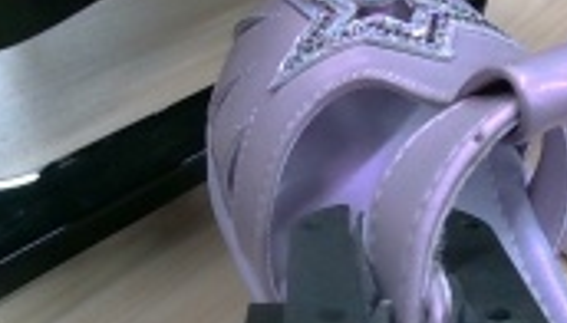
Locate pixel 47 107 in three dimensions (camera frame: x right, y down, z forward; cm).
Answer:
(-8.6, -2.0, 27.0)

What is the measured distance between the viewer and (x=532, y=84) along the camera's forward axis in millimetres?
85

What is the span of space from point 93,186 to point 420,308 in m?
0.16

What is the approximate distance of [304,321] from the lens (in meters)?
0.08

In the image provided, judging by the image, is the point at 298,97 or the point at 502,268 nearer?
the point at 502,268

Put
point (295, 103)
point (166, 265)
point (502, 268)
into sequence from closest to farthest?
point (502, 268), point (295, 103), point (166, 265)

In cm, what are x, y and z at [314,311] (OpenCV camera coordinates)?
(0.4, 1.7, 7.9)

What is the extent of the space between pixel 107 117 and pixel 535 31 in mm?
200

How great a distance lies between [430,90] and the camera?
0.11 metres

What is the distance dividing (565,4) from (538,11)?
19 millimetres

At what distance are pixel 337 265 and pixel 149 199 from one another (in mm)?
152

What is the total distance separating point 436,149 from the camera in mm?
88

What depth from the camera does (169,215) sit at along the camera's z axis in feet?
0.78

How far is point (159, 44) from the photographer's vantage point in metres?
0.30

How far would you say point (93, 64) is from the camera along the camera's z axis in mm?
291

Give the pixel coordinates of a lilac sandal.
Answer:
(410,156)

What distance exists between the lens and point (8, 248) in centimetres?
20.6

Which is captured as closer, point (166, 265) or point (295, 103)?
point (295, 103)
